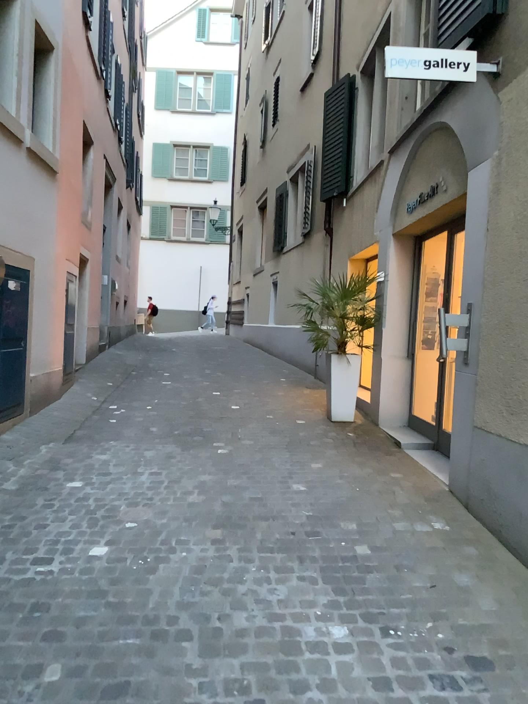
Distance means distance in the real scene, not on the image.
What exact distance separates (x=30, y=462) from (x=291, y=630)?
104 inches

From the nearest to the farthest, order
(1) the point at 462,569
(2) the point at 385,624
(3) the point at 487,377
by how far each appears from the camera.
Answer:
(2) the point at 385,624, (1) the point at 462,569, (3) the point at 487,377

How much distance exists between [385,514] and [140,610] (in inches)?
65.2

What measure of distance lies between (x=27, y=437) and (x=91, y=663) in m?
3.06

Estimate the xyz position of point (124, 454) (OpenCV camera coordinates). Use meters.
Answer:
(-1.07, 0.84, 4.49)

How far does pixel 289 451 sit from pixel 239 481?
0.85 meters

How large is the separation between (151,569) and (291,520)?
0.94 metres

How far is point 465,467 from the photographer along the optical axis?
372cm

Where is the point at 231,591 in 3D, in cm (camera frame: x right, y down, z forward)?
(-14, 108, 255)

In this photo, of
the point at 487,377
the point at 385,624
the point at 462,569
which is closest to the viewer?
the point at 385,624

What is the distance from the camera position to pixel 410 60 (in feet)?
11.8

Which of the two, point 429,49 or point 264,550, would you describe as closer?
point 264,550

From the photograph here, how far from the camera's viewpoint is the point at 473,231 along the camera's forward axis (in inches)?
148

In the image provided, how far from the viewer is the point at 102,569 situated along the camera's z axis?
269 centimetres

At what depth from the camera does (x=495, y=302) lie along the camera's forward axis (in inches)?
139

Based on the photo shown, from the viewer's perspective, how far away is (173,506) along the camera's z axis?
11.4 feet

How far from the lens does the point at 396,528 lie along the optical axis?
3293 millimetres

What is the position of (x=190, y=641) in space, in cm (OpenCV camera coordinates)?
(-27, 111, 219)

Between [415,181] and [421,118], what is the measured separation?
514 millimetres

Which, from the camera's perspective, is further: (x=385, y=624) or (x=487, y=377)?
(x=487, y=377)

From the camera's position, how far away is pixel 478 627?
2.36 meters

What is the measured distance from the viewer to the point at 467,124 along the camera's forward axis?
4133mm
